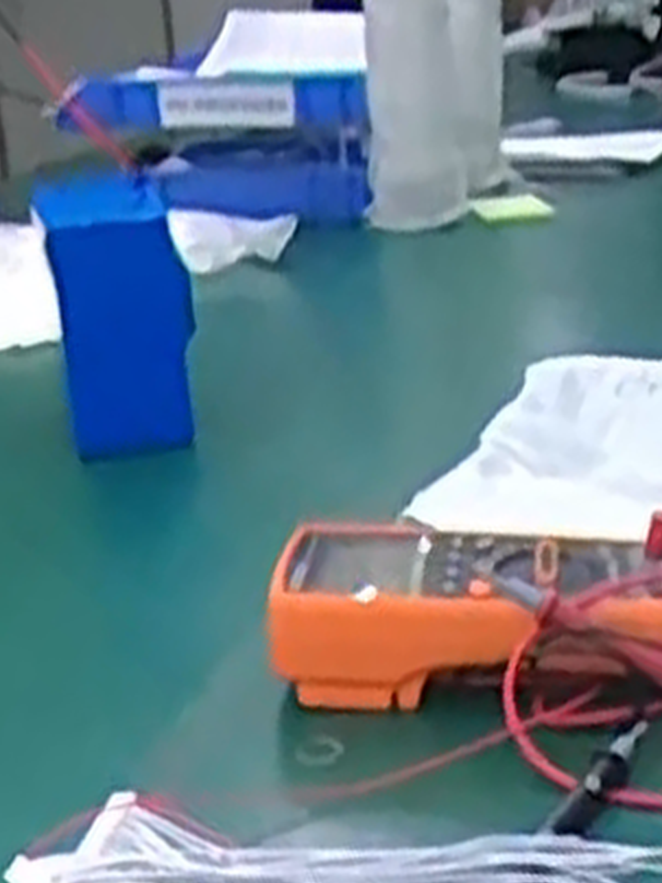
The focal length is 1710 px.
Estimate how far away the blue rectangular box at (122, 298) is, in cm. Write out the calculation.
Edge pixels: (99, 174), (148, 453)
Real size ≈ 17.0 cm
Apparent size = sqrt((148 - 99)^2 + (453 - 174)^2) = 283 px
Distance from the camera = focal length * real size / apparent size = 1710 * 17.0 / 283 = 102.7 cm
